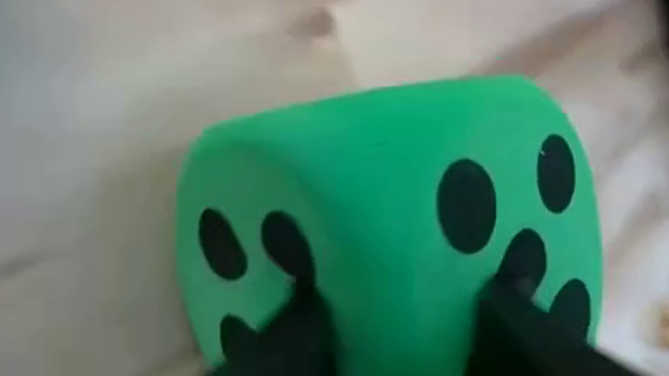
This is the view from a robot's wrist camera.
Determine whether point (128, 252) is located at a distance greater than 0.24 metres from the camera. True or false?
false

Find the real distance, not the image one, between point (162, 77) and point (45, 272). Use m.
0.057

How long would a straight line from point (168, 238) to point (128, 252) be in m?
0.011

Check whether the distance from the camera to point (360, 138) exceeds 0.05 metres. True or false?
true

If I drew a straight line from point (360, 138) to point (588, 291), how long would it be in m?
0.065

